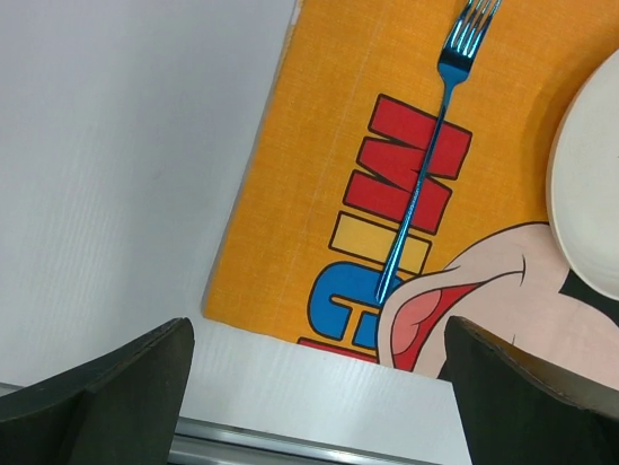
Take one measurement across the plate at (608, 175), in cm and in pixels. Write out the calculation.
Actual span ~ 16.9 cm
Edge pixels: (608, 59), (608, 296)
Apparent span = 296 - 59 = 237 px
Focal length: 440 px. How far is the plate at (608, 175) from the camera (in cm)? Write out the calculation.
Depth = focal length * actual span / apparent span = 440 * 16.9 / 237 = 31.4 cm
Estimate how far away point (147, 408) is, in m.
0.111
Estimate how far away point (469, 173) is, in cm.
31.1
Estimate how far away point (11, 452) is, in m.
0.063
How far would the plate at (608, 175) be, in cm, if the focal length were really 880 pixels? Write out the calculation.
Depth = focal length * actual span / apparent span = 880 * 16.9 / 237 = 62.8 cm
